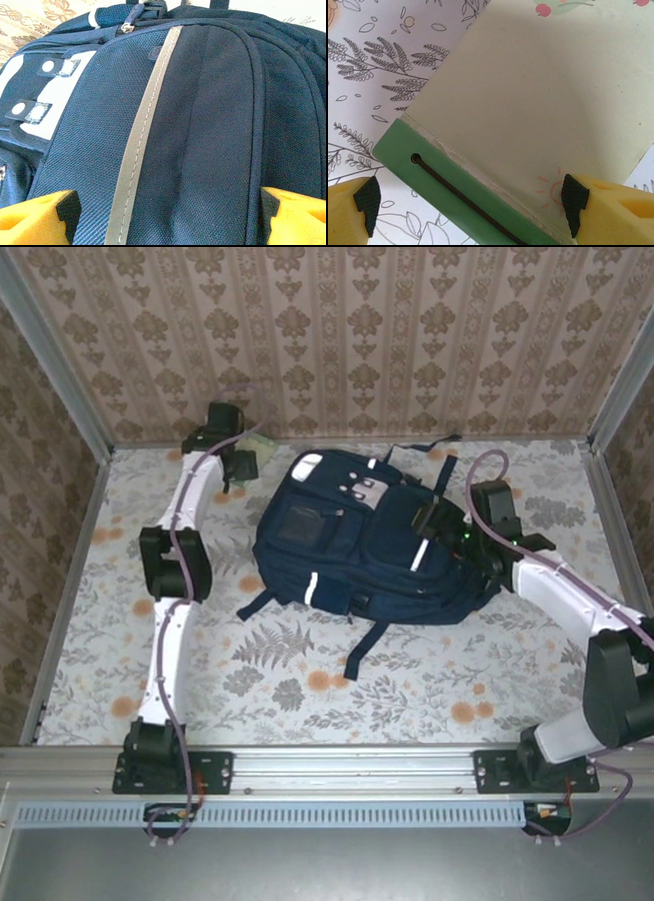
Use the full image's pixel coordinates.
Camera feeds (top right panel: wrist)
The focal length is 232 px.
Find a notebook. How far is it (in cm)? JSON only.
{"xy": [512, 96], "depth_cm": 10.7}
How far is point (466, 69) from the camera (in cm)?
11.0
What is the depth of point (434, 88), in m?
0.110
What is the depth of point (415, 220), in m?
0.111
